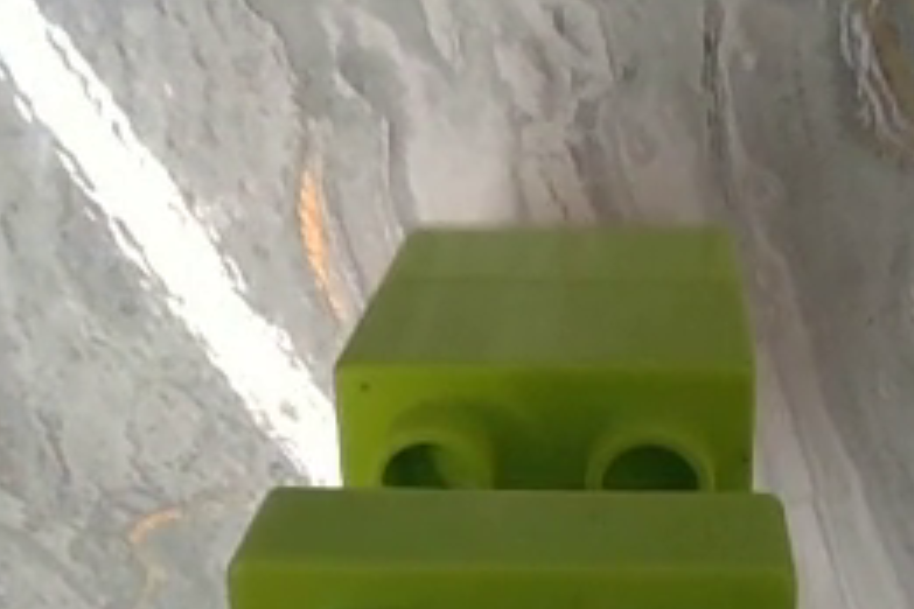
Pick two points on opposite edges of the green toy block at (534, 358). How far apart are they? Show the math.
Physical span ≈ 3.1 cm
Edges: (341, 358), (751, 358)
Span in the image = 751 - 341 = 410 px
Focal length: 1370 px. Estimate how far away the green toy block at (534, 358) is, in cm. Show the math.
Depth = focal length × physical span / span in the image = 1370 × 3.1 / 410 = 10.4 cm
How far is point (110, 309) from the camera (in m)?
0.193
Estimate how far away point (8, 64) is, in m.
0.181
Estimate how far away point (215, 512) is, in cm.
20.4
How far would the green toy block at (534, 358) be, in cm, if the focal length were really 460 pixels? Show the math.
Depth = focal length × physical span / span in the image = 460 × 3.1 / 410 = 3.5 cm
